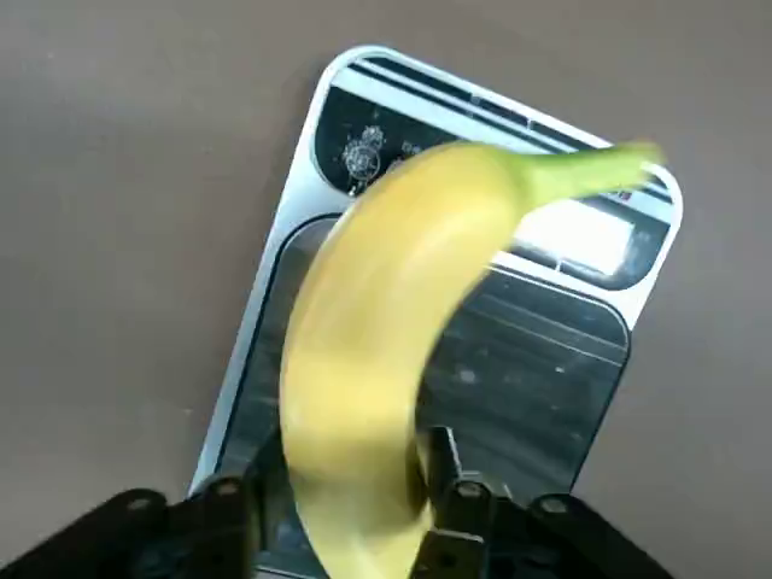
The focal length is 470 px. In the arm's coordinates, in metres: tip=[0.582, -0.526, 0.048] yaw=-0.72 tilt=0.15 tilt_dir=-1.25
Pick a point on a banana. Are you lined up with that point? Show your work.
Banana: pixel (401, 259)
Spot straight below the gripper: (363, 447)
Gap right in the picture ≈ 0.009 m
Gap up in the picture ≈ 0.067 m
Picture right, in the arm's axes = (cos(yaw), sin(yaw)) = (cos(-0.72), sin(-0.72)) = (0.752, -0.659)
Picture up, in the arm's axes = (-sin(yaw), cos(yaw)) = (0.659, 0.752)
Move = gap right × picture right + gap up × picture up = 0.009 × (0.752, -0.659) + 0.067 × (0.659, 0.752) = (0.051, 0.044) m
Goal = tip + move = (0.582, -0.526) + (0.051, 0.044) = (0.633, -0.482) m
Length of the move = √(0.051² + 0.044²) = 0.067 m
Lined up (within 0.02 m)? 0.067 ≥ 0.02, so no
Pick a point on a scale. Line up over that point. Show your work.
Scale: pixel (524, 370)
Spot straight below the gripper: (363, 447)
Gap right in the picture ≈ 0.065 m
Gap up in the picture ≈ 0.015 m
Picture right, in the arm's axes = (cos(yaw), sin(yaw)) = (cos(-0.72), sin(-0.72)) = (0.752, -0.659)
Picture up, in the arm's axes = (-sin(yaw), cos(yaw)) = (0.659, 0.752)
Move = gap right × picture right + gap up × picture up = 0.065 × (0.752, -0.659) + 0.015 × (0.659, 0.752) = (0.059, -0.032) m
Goal = tip + move = (0.582, -0.526) + (0.059, -0.032) = (0.641, -0.558) m
Length of the move = √(0.059² + (-0.032)²) = 0.067 m
Lined up to begin with (within 0.02 m)? 0.067 ≥ 0.02, so no
